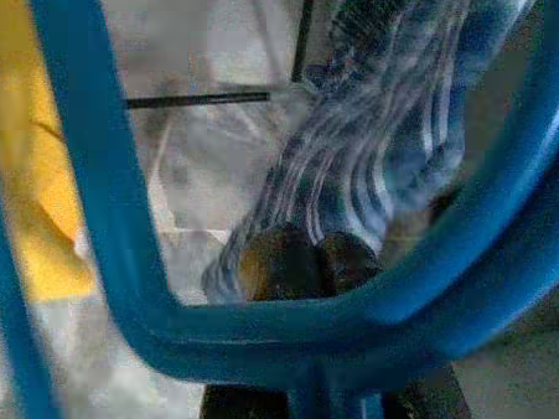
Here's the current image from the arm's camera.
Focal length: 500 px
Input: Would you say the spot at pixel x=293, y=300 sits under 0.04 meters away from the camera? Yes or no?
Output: no
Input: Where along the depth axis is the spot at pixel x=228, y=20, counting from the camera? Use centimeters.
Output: 89.7 centimeters
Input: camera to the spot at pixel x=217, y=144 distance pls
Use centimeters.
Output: 87.8 centimeters
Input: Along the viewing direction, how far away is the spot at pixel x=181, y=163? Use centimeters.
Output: 84.9 centimeters
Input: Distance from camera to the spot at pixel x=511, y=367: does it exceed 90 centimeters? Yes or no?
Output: no
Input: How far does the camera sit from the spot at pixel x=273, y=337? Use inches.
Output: 2.4 inches
